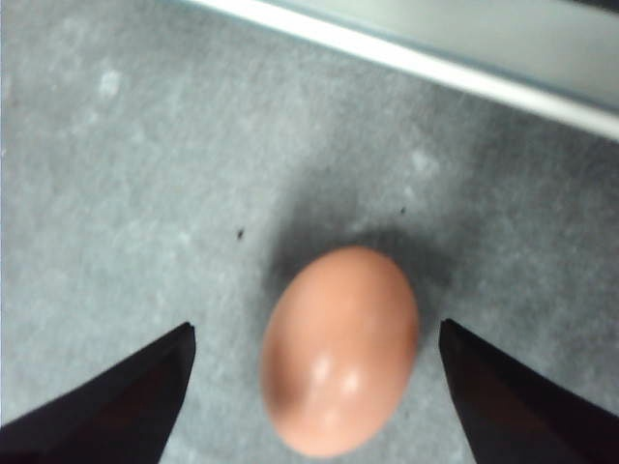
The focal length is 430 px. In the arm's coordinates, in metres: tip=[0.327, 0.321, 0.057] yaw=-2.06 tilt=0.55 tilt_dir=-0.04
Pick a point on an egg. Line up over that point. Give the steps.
Egg: at (340, 351)
Spot straight below the gripper: (320, 335)
Gap right in the image ≈ 0.008 m
Gap up in the image ≈ -0.002 m
Image right, in the arm's axes = (cos(yaw), sin(yaw)) = (cos(-2.06), sin(-2.06)) = (-0.470, -0.883)
Image up, in the arm's axes = (-sin(yaw), cos(yaw)) = (0.883, -0.470)
Move = gap right * image right + gap up * image up = 0.008 * (-0.470, -0.883) + (-0.002) * (0.883, -0.470) = (-0.006, -0.006) m
Goal = tip + move = (0.327, 0.321) + (-0.006, -0.006) = (0.321, 0.315) m
Length of the move = sqrt((-0.006)^2 + (-0.006)^2) = 0.008 m
Lined up before the move (within 0.02 m)? 0.008 < 0.02, so yes
